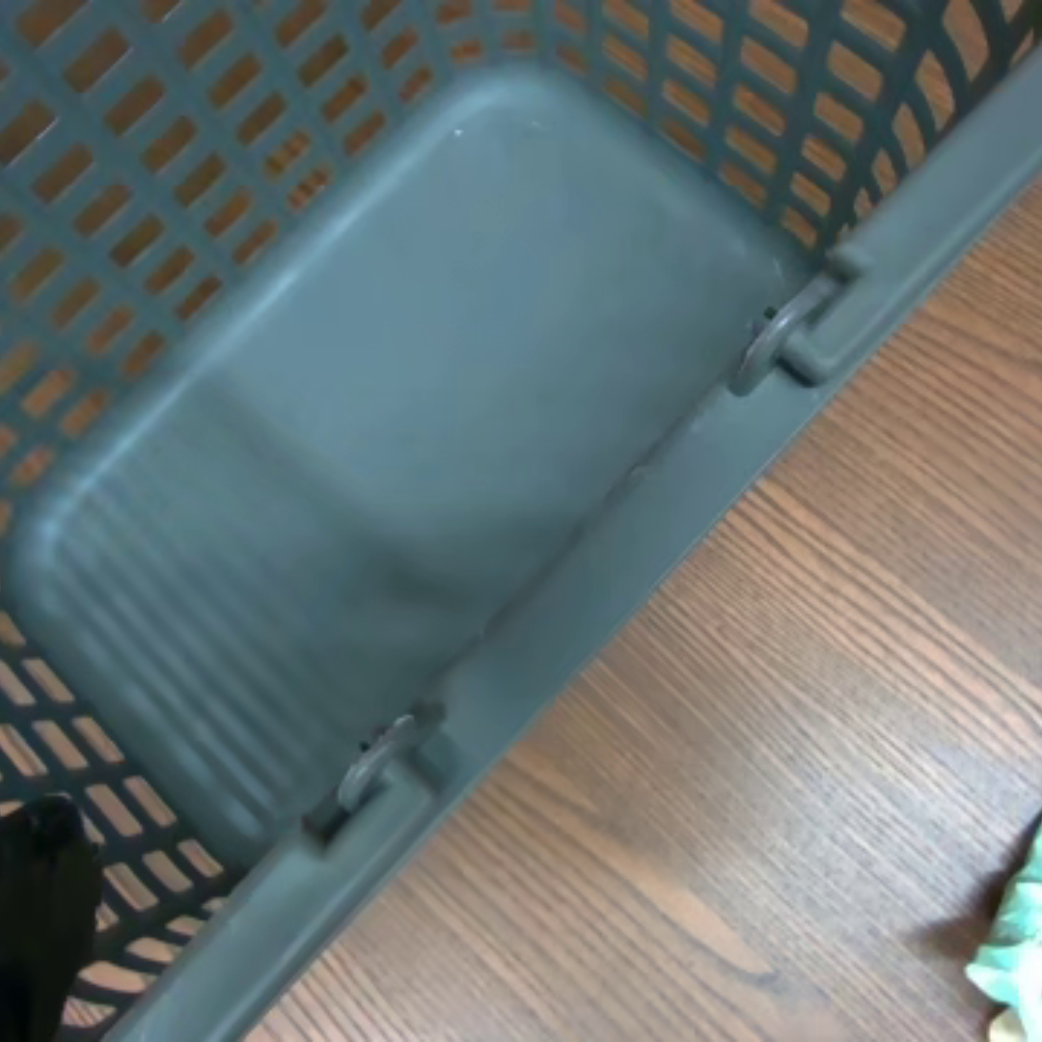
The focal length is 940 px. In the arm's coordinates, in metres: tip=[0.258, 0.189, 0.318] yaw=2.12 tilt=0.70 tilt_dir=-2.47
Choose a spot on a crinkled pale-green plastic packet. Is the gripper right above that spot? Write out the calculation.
Crinkled pale-green plastic packet: pixel (1040, 968)
Going straight down, the gripper lands at: (633, 779)
Offset right in the image ≈ 0.151 m
Offset up in the image ≈ -0.065 m
Image right, in the arm's axes = (cos(yaw), sin(yaw)) = (cos(2.12), sin(2.12)) = (-0.522, 0.853)
Image up, in the arm's axes = (-sin(yaw), cos(yaw)) = (-0.853, -0.522)
Move = offset right × image right + offset up × image up = 0.151 × (-0.522, 0.853) + (-0.065) × (-0.853, -0.522) = (-0.023, 0.163) m
Goal = tip + move = (0.258, 0.189) + (-0.023, 0.163) = (0.235, 0.352) m
Length of the move = √((-0.023)² + 0.163²) = 0.165 m
Lined up (within 0.02 m)? 0.165 ≥ 0.02, so no
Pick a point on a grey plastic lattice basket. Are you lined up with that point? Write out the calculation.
Grey plastic lattice basket: pixel (238, 342)
Going straight down, the gripper lands at: (633, 779)
Offset right in the image ≈ -0.186 m
Offset up in the image ≈ 0.200 m
Image right, in the arm's axes = (cos(yaw), sin(yaw)) = (cos(2.12), sin(2.12)) = (-0.522, 0.853)
Image up, in the arm's axes = (-sin(yaw), cos(yaw)) = (-0.853, -0.522)
Move = offset right × image right + offset up × image up = -0.186 × (-0.522, 0.853) + 0.200 × (-0.853, -0.522) = (-0.074, -0.263) m
Goal = tip + move = (0.258, 0.189) + (-0.074, -0.263) = (0.184, -0.074) m
Length of the move = √((-0.074)² + (-0.263)²) = 0.273 m
Lined up (within 0.02 m)? 0.273 ≥ 0.02, so no
